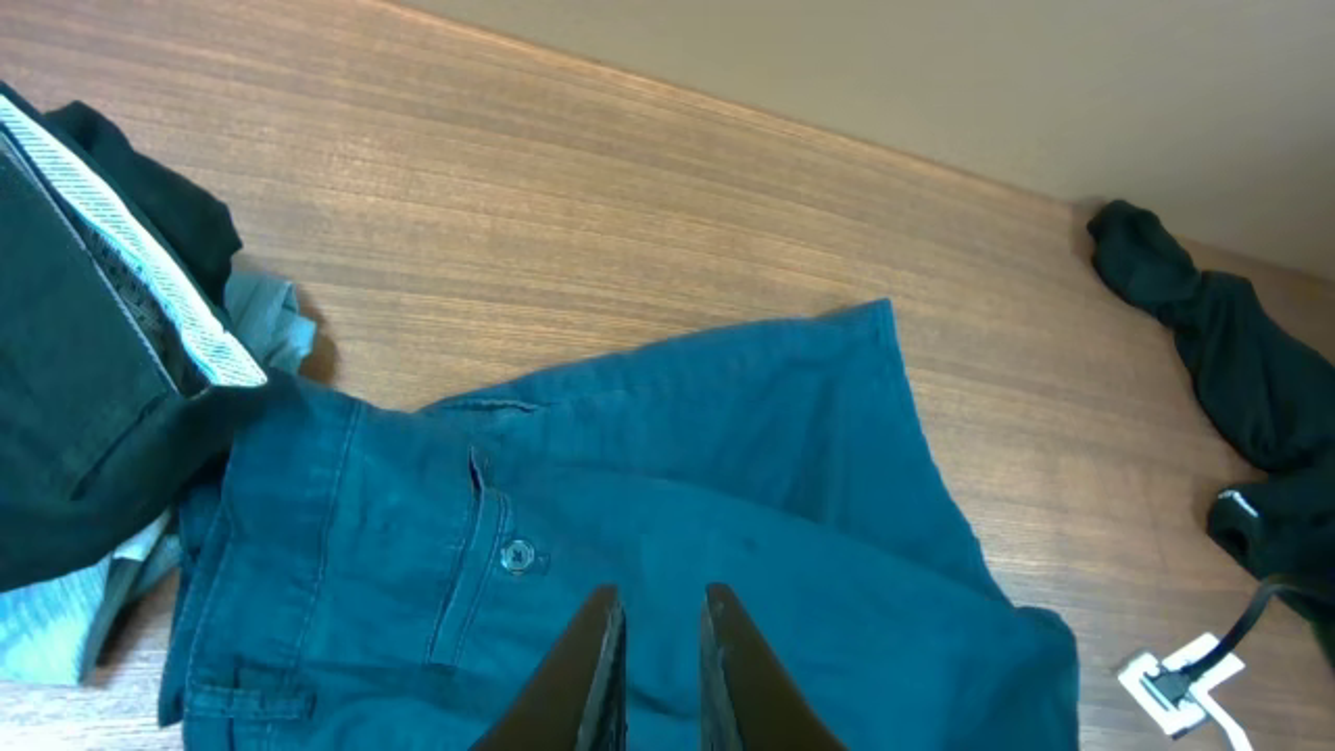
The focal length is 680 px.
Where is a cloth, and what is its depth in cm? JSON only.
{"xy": [405, 539], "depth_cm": 31.7}
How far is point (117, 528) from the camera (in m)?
0.24
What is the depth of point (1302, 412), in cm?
60.8
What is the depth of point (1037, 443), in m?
0.54
